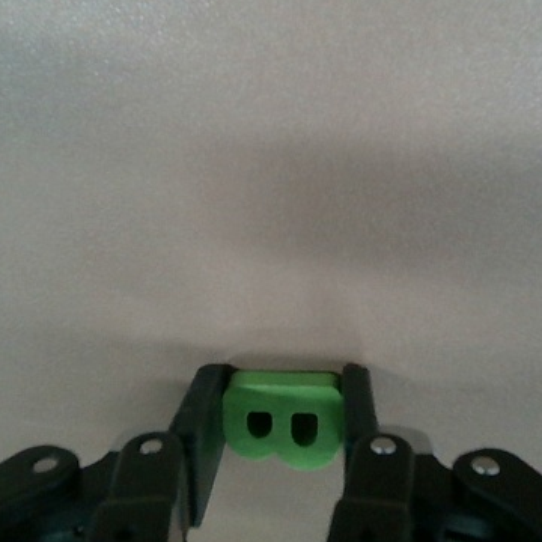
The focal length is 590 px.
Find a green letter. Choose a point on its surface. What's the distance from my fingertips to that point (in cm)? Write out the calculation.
Where the fingertips would meet: pixel (281, 422), depth ≈ 16.4 cm
Green letter: pixel (280, 422), depth ≈ 14.9 cm
Ahead = object depth - fingertip depth = 14.9 - 16.4 = -1.5 cm
Right of the fingertips ≈ 0.1 cm
Down from the fingertips ≈ -0.6 cm
Straight-line distance = √(ahead² + right² + down²) = √((-1.5)² + 0.1² + (-0.6)²) = 1.6 cm
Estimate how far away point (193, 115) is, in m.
0.144
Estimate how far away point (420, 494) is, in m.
0.109
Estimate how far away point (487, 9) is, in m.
0.140
